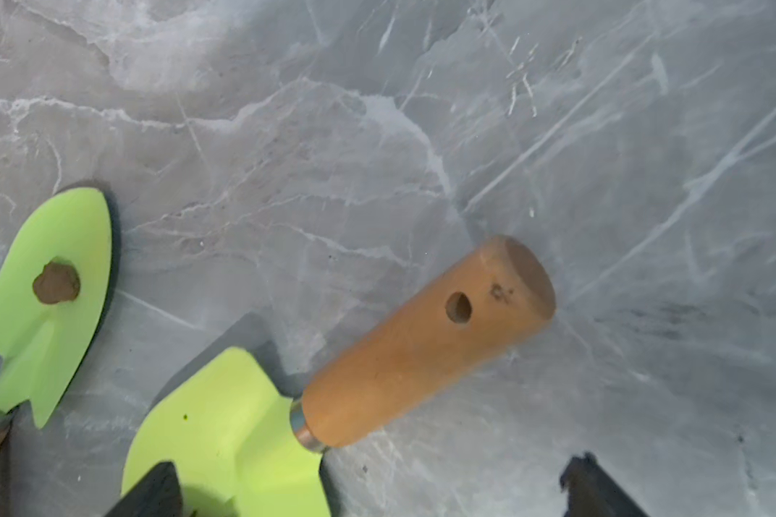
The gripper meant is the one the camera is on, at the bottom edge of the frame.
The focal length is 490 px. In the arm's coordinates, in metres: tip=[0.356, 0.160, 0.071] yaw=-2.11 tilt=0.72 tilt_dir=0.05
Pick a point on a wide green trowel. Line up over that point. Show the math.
Wide green trowel: pixel (237, 419)
Going straight down, the gripper lands at: (463, 412)
Gap right in the picture ≈ -0.080 m
Gap up in the picture ≈ -0.010 m
Picture right, in the arm's axes = (cos(yaw), sin(yaw)) = (cos(-2.11), sin(-2.11)) = (-0.513, -0.858)
Picture up, in the arm's axes = (-sin(yaw), cos(yaw)) = (0.858, -0.513)
Move = gap right * picture right + gap up * picture up = -0.080 * (-0.513, -0.858) + (-0.010) * (0.858, -0.513) = (0.032, 0.074) m
Target = tip + move = (0.356, 0.160) + (0.032, 0.074) = (0.388, 0.234) m
Length of the move = sqrt(0.032^2 + 0.074^2) = 0.081 m
Lined up before the move (within 0.02 m)? 0.081 >= 0.02, so no
